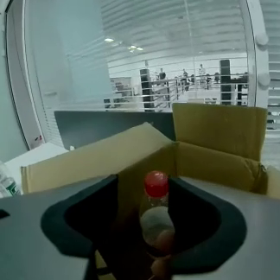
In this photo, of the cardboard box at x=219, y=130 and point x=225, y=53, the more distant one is point x=225, y=53.
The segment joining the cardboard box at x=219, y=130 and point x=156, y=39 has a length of 322 mm.
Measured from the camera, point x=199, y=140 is 243 mm away.
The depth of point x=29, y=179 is 176 mm.
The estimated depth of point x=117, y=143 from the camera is 274 mm.
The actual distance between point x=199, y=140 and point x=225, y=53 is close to 250 mm.
